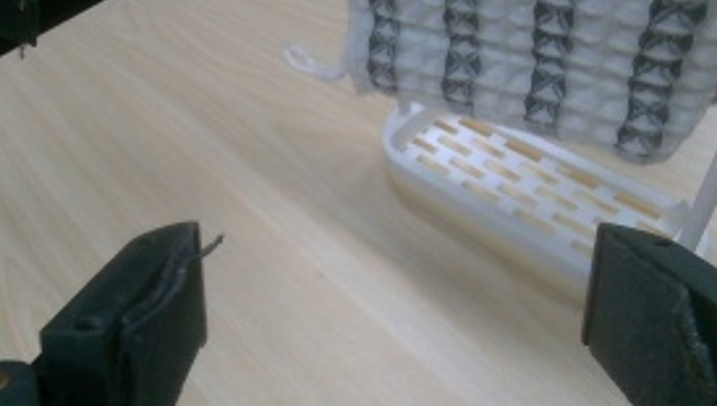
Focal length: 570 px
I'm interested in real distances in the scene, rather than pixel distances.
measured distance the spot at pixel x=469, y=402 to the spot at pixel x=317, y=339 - 7.4 cm
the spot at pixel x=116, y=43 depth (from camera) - 47.0 cm
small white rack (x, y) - x=519, y=184
